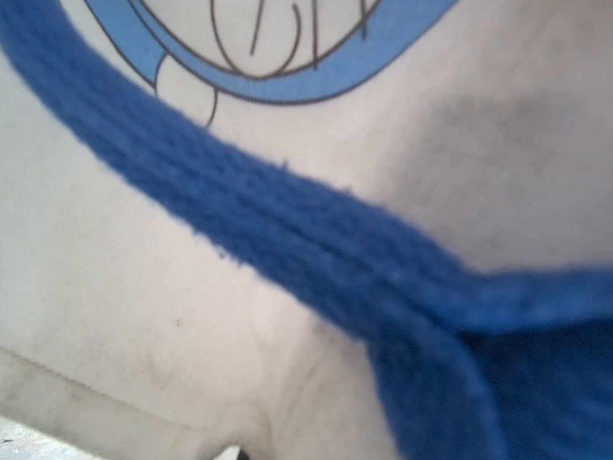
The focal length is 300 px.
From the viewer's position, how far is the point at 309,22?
74 millimetres

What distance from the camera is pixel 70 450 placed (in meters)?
0.20

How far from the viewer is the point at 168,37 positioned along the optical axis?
0.08 meters

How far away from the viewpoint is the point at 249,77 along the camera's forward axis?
0.08 m

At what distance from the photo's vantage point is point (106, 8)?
0.08 metres

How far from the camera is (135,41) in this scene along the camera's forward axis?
7.8 centimetres

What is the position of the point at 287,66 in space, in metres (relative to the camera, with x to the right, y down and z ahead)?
(-0.005, -0.037, 0.077)

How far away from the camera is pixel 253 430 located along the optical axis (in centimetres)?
8.5

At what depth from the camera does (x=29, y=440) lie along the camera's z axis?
18.3 cm

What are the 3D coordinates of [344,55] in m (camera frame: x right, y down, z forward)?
(0.008, -0.038, 0.075)

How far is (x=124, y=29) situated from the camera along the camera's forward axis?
77 millimetres

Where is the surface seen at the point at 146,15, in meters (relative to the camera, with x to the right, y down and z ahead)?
(-0.042, -0.052, 0.077)
